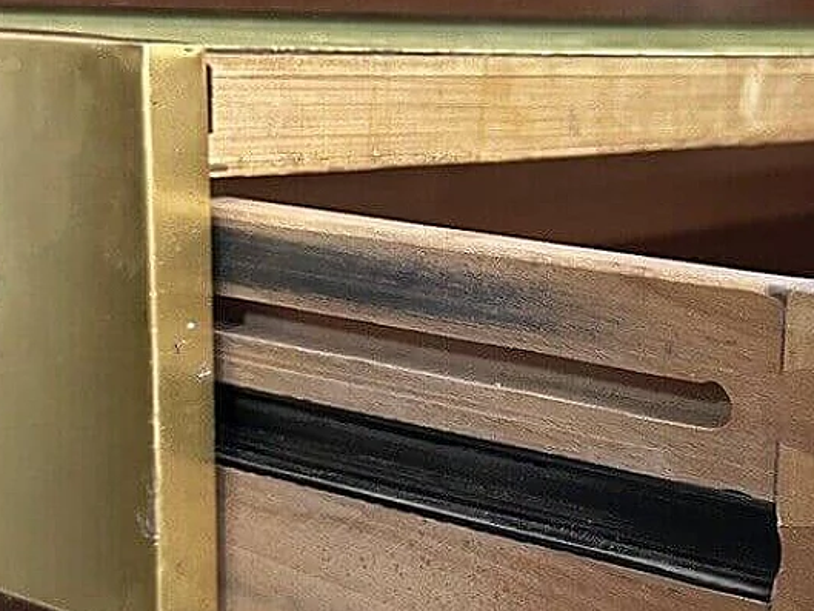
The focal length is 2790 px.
From the camera, how far is pixel 539,585?
=> 648 millimeters
From the camera, how far is the black metal drawer runner?
=> 654 millimeters
From the camera, how far is pixel 562,597?
=> 646 millimeters
From the camera, how far is the brass bracket?
=> 709 millimeters
From the camera, how far is pixel 226,320?
=> 703 millimeters
From the camera, how far is pixel 342,110?
=> 723 millimeters
How far are pixel 539,585 and the black metal drawer runner seen at 505,488 from each other?
=> 24 millimeters
Give me the direct distance from the brass bracket seen at 11,311 to pixel 226,320.
=> 56 millimeters
